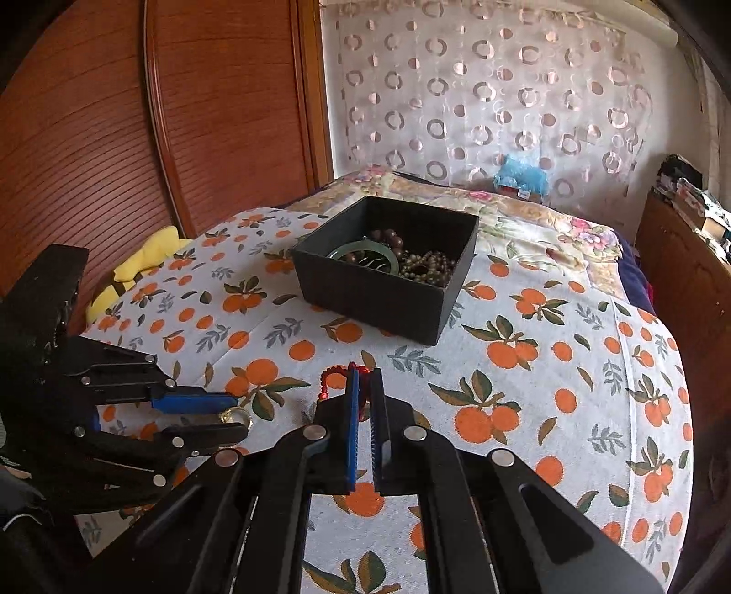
The distance from the camera to point [454, 383] is 0.184 metres.
From the lens, point [572, 142] is about 1.208 metres away.
Between point [320, 114] and point [445, 86], the lens is nearest to point [445, 86].
The camera sees point [357, 305] at a depth of 0.222 metres.
Of point [306, 478] and point [327, 415], the camera is closer to point [306, 478].
The straight-line distance between point [572, 142] and point [306, 478] is 2.104 metres.
